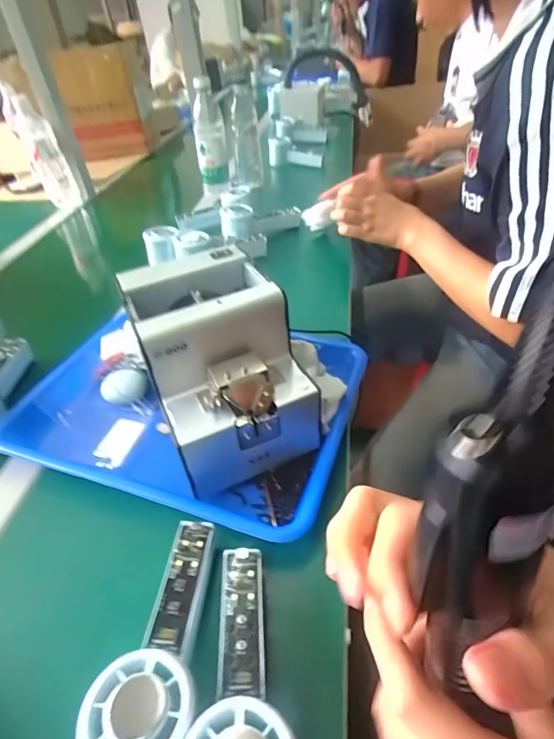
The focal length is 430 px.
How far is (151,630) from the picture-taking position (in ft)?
0.881

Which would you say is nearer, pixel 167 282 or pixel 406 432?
pixel 167 282

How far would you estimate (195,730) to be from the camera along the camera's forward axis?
215 mm

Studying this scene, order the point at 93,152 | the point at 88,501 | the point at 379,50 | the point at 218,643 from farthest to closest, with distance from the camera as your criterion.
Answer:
1. the point at 379,50
2. the point at 93,152
3. the point at 88,501
4. the point at 218,643

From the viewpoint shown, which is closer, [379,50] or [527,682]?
[527,682]

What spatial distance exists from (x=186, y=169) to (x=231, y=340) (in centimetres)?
159.4

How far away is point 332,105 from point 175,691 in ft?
5.512

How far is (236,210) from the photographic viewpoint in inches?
28.83

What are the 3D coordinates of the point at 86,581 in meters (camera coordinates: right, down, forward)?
(-0.153, 0.170, 0.343)

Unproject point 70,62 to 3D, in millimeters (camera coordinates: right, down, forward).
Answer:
(-613, -910, 1269)

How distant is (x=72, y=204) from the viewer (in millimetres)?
1051

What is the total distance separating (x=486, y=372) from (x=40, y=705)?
2.045ft

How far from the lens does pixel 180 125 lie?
1.523 meters

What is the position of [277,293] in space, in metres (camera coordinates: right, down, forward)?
(0.001, -0.063, 0.355)

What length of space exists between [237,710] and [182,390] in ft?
0.723

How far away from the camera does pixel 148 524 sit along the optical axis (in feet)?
1.224

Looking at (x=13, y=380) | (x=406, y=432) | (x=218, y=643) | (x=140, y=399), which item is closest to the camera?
(x=218, y=643)

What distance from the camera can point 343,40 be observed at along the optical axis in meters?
2.108

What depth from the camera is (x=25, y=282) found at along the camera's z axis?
2.981ft

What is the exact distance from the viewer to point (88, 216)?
3.601 ft

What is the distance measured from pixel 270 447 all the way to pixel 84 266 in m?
0.956

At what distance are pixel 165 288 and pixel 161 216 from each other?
48.67 inches

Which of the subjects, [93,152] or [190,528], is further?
[93,152]
